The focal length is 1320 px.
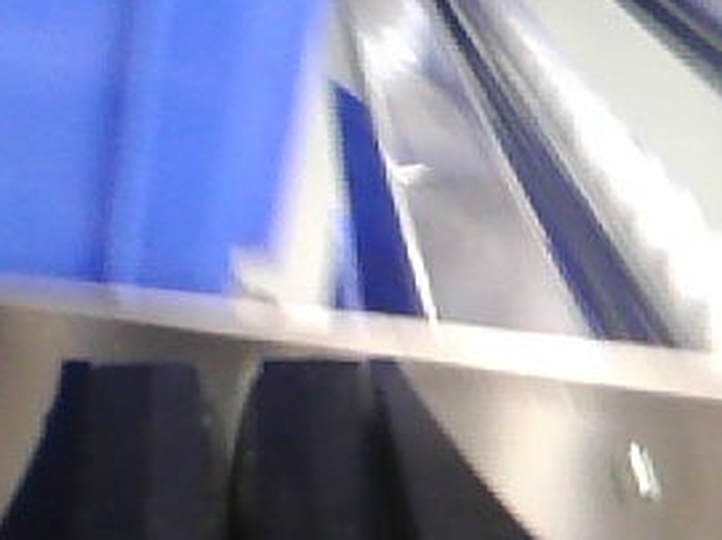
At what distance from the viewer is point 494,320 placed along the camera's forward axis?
305 mm

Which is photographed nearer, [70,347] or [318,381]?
[318,381]

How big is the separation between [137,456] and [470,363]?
193 millimetres

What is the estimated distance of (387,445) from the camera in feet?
0.329

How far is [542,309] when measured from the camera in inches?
12.17

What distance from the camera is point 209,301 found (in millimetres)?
287

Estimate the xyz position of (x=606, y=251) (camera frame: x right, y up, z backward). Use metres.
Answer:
(0.074, 0.006, -0.414)

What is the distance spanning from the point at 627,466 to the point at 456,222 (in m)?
0.082

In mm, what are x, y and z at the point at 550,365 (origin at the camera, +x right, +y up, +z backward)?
(39, -20, -289)

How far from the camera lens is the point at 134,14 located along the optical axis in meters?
0.256

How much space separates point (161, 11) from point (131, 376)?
6.40 inches

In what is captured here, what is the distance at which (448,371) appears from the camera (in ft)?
0.935

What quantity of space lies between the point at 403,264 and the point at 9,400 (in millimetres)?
101

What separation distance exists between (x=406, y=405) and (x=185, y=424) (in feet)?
0.057

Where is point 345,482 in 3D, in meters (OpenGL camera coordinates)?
(-0.001, -0.015, -0.099)

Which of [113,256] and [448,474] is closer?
[448,474]

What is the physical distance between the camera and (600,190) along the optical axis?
1.471ft

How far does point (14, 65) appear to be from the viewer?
0.258 m

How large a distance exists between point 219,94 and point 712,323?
14.6 centimetres

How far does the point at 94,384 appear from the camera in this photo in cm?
10.6
